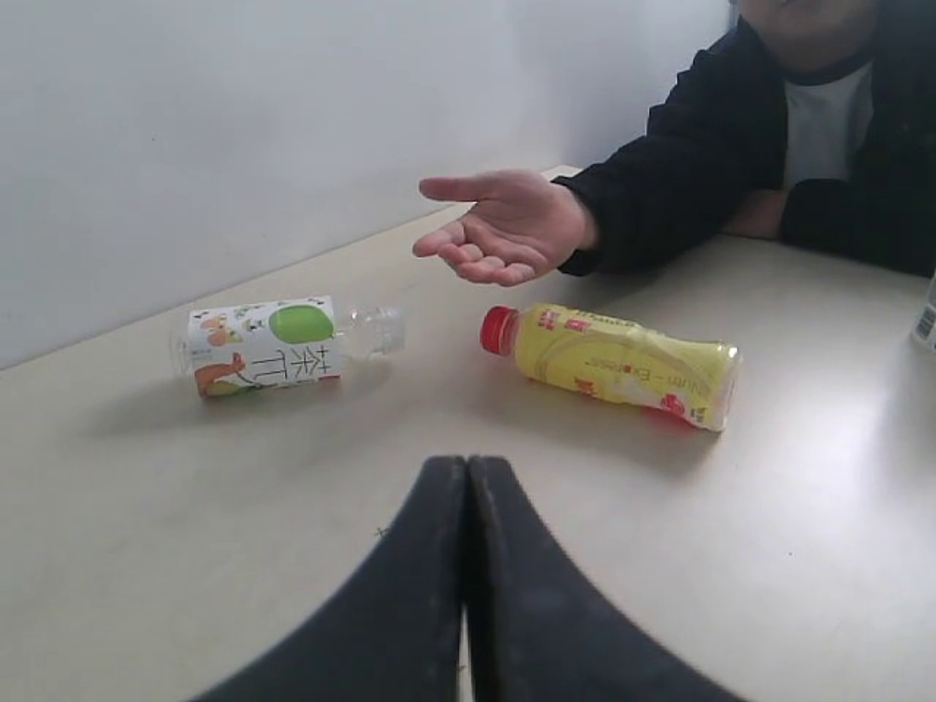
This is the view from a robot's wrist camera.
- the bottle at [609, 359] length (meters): 0.200
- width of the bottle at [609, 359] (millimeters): 62
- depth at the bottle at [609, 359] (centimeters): 53.7
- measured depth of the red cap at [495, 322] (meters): 0.597
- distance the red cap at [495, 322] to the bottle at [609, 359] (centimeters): 10.6
